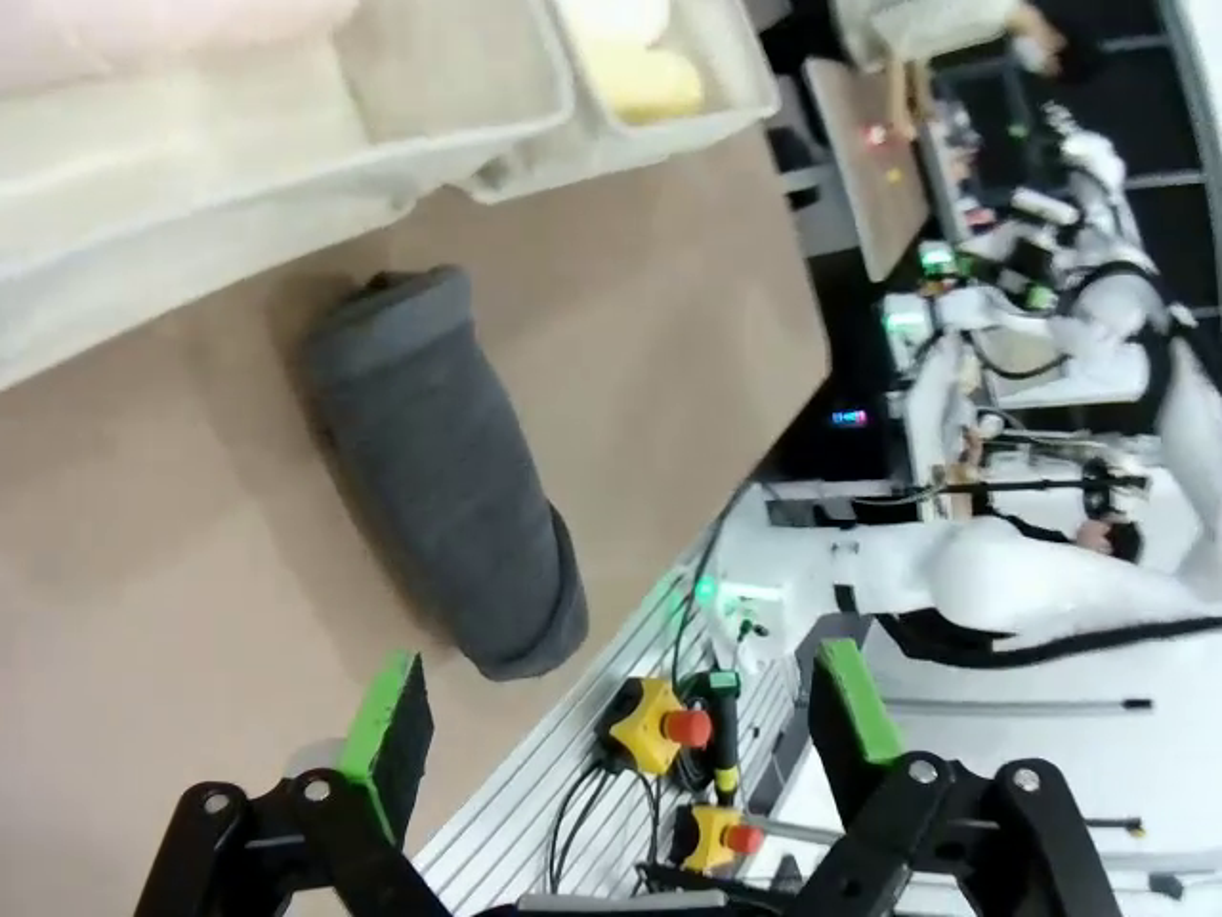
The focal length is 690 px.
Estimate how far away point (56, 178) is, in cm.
20.7
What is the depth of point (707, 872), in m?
0.765
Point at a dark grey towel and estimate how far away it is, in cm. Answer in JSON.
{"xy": [417, 415], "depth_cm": 29.3}
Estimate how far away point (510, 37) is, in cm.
28.3
